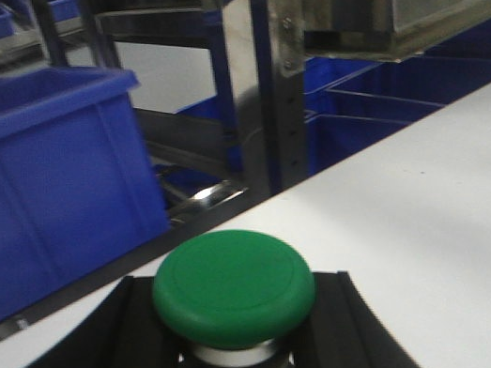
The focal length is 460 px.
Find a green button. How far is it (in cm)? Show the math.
Location: (234, 288)
Edges: (153, 289), (314, 289)
Size in the image = 314 - 153 = 161 px
Actual size: about 3.8 cm
Depth = focal length * actual size / size in the image = 460 * 3.8 / 161 = 10.9 cm
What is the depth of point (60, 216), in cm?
43.5
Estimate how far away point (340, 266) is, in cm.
36.3
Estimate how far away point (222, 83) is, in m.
0.528
